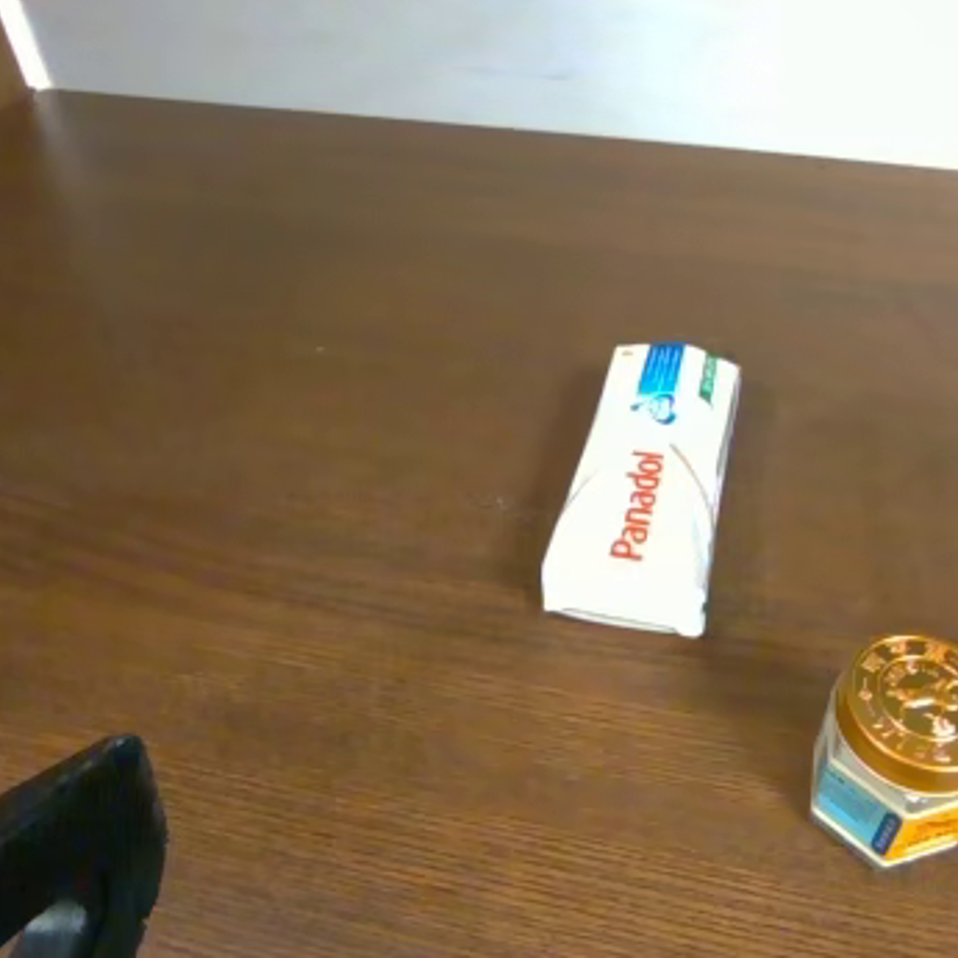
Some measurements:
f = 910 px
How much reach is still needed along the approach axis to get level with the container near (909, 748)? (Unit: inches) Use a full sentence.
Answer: The along-axis distance from the fingertips to the container near (909, 748) works out to 3.4 inches.
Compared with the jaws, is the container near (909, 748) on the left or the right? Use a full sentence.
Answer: To bring the tool in line with the container near (909, 748), nudge it right.
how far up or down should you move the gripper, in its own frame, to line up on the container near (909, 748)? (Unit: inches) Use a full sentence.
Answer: The up/down move of the end effector in its own frame that lines it up with the container near (909, 748) is 3.1 inches down.
